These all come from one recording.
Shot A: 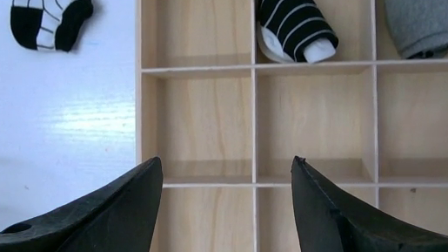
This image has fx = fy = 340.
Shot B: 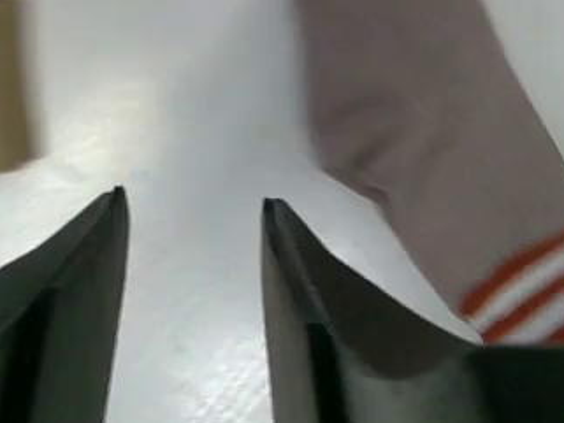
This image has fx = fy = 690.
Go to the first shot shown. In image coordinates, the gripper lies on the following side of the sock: left.
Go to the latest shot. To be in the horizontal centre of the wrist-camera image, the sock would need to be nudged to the left.
